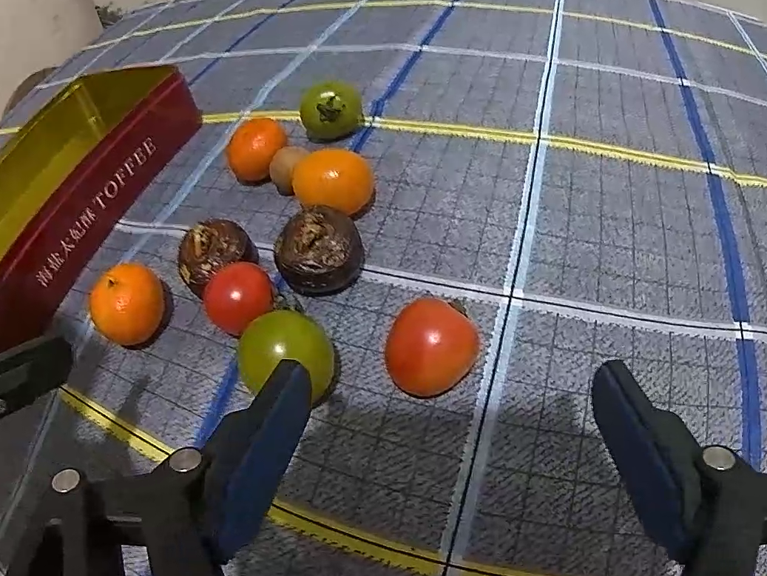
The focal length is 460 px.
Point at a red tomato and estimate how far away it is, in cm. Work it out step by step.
Location: (433, 346)
Edge pixels: (393, 383), (464, 312)
Size in pixels = sqrt((464 - 393)**2 + (383 - 312)**2) = 100 px
Actual size ~ 3.5 cm
Depth = focal length * actual size / size in pixels = 460 * 3.5 / 100 = 16.1 cm
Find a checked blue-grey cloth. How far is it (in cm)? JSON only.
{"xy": [640, 224], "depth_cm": 21.0}
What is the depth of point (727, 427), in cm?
14.0
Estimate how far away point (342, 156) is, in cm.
20.9
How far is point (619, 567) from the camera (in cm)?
11.5
